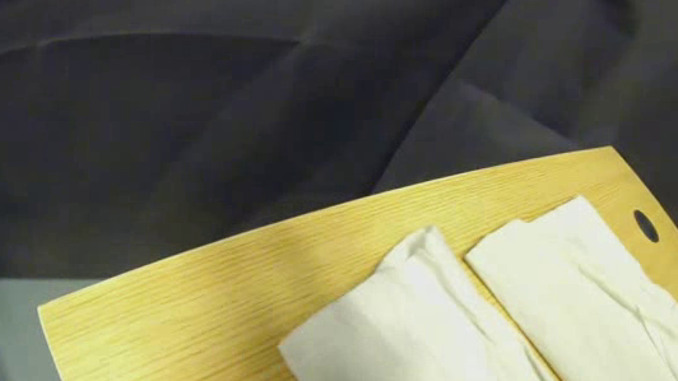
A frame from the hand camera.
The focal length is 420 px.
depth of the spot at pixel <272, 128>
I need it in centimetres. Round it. 64
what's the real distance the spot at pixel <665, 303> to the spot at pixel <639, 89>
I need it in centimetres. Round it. 41
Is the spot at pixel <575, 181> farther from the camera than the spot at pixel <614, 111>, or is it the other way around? spot at pixel <614, 111>
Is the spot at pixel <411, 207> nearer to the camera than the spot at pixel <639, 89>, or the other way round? spot at pixel <411, 207>
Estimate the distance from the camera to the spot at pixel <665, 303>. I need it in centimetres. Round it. 32
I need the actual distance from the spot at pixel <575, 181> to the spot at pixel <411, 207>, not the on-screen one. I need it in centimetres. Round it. 28
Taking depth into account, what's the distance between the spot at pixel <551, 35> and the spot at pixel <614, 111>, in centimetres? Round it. 18
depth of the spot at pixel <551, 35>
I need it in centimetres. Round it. 56
